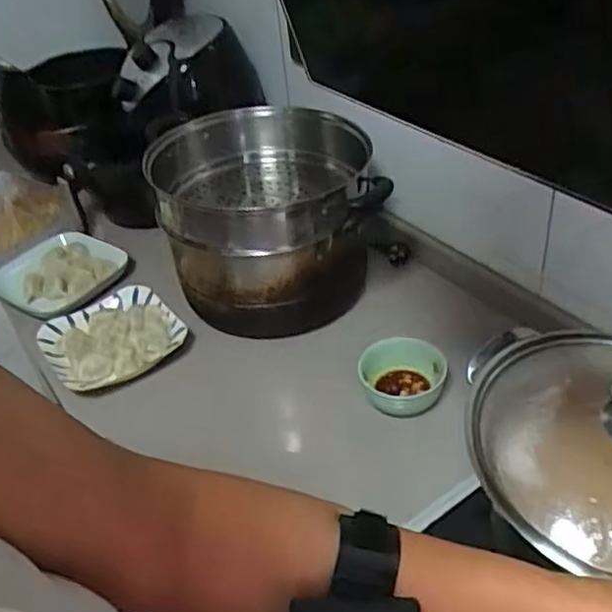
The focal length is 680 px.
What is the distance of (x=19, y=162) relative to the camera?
1354 millimetres

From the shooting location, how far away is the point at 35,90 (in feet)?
4.179

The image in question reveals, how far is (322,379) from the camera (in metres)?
0.986

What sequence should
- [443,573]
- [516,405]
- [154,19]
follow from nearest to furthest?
1. [443,573]
2. [516,405]
3. [154,19]

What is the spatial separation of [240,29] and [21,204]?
517mm

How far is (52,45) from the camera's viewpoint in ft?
4.163

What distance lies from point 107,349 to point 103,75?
21.81 inches

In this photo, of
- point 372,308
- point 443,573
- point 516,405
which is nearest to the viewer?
point 443,573

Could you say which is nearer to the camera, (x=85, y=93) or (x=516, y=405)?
(x=516, y=405)

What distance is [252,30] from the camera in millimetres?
1189

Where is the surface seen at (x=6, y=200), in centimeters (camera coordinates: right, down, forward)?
(-53.7, -19.0, 122.0)

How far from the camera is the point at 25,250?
1205 millimetres

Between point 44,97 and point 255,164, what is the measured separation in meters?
0.485

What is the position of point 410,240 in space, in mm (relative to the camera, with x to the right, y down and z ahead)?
(162, -101, 1051)

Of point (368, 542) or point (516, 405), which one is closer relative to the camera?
point (368, 542)

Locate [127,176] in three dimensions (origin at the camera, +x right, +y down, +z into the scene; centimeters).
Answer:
(-31.6, -22.9, 120.4)

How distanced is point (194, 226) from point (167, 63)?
1.471 ft

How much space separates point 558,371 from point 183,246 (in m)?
0.491

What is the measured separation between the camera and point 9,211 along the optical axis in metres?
1.216

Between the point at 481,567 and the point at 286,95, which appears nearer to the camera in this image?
the point at 481,567

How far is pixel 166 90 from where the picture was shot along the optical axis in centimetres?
117.5

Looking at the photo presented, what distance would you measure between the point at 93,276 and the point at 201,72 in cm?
39.4

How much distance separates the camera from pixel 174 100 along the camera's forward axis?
118.0 cm
